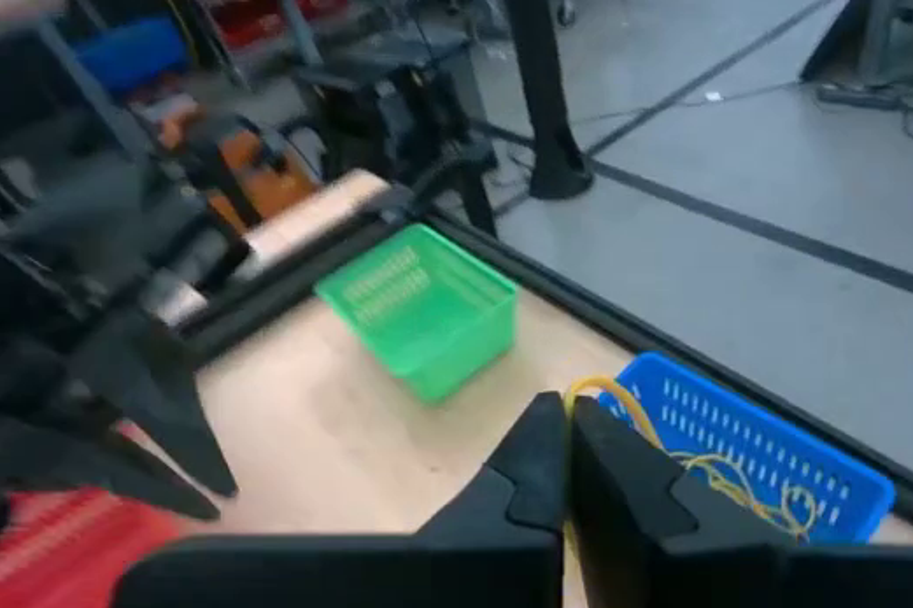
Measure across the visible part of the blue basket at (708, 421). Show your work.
Actual size ≈ 15.1 cm
Edges: (618, 377), (876, 526)
Size in the image = sqrt((876 - 618)^2 + (526 - 377)^2) = 298 px
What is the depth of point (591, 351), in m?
0.449
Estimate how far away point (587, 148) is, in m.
2.398
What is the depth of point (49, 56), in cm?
205.4
